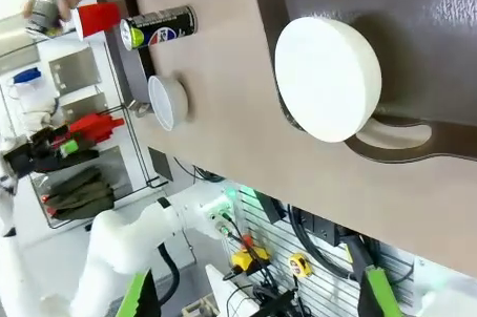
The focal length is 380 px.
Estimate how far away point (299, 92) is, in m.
0.344
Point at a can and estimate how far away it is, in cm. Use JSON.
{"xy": [143, 30], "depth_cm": 52.4}
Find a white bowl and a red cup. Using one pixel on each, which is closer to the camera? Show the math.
White bowl: at (168, 97), depth: about 68.2 cm
Red cup: at (91, 18), depth: about 84.1 cm
Depths: 68.2 < 84.1
Closer to the camera: white bowl
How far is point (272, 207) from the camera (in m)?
0.874
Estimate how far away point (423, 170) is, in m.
0.326
